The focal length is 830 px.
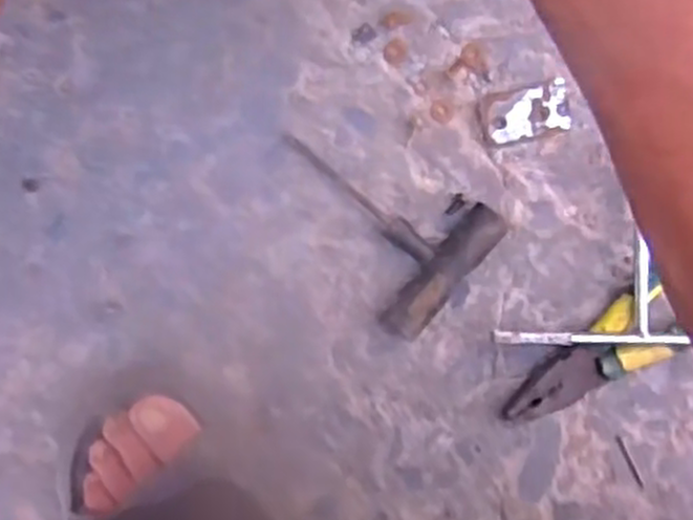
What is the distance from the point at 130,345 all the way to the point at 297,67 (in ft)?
0.664

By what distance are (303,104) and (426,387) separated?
19.7 centimetres

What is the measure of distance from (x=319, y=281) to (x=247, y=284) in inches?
1.78

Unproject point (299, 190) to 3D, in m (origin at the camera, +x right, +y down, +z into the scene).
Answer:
(-0.030, -0.044, 0.526)

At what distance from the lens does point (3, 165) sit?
1.664ft

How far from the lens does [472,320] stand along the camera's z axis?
1.772ft

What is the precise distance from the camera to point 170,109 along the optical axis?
515 millimetres

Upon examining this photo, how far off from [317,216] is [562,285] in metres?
0.162

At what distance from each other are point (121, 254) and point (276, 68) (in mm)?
150

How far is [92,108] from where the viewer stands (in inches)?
20.10

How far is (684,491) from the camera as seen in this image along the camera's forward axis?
1.828ft

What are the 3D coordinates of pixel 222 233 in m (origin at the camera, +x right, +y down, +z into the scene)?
(-0.078, -0.017, 0.524)

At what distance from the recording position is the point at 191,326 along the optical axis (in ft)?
1.735

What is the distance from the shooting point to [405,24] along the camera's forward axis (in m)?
0.520

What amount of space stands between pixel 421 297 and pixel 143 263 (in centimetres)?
17.6

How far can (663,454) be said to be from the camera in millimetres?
556

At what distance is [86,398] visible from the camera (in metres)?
0.514

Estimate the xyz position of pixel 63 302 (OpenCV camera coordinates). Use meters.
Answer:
(-0.178, 0.027, 0.521)
